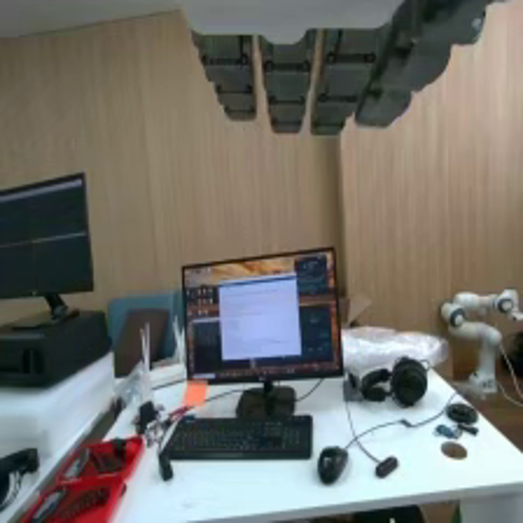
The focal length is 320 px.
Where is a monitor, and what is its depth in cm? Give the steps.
Location: (267, 321)
Endpoints: (187, 338), (339, 328)
Size in the image = √((339 − 187)² + (338 − 328)²) = 152 px
Real size ≈ 51.6 cm
Depth = focal length × real size / size in the image = 320 × 51.6 / 152 = 108.6 cm
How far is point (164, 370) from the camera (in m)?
1.439
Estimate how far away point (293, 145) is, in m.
2.586
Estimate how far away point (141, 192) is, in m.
2.630
